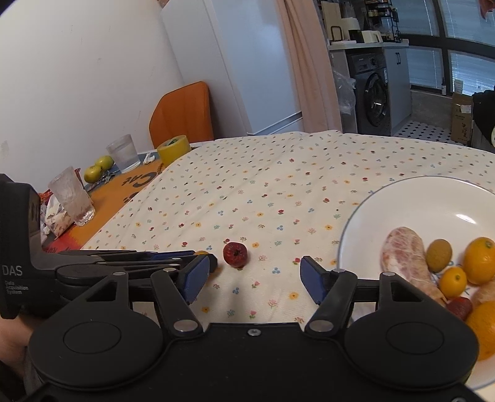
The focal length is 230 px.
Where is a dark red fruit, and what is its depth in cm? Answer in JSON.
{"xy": [234, 251], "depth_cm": 21.9}
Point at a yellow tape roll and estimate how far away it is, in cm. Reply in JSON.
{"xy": [174, 148], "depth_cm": 50.3}
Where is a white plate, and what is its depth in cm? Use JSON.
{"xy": [452, 210], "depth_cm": 17.0}
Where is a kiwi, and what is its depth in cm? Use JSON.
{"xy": [439, 253], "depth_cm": 14.0}
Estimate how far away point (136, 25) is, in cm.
89.0
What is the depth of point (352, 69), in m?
1.224
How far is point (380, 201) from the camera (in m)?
0.194
